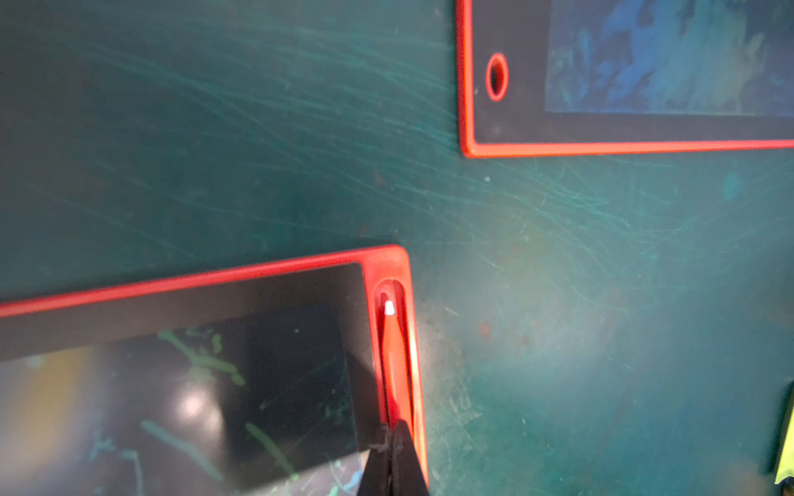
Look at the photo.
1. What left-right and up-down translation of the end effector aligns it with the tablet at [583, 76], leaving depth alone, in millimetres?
right: 64mm and up: 99mm
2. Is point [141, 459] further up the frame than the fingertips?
no
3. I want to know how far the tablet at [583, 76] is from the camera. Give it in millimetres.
94mm
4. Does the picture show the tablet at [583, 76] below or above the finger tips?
above
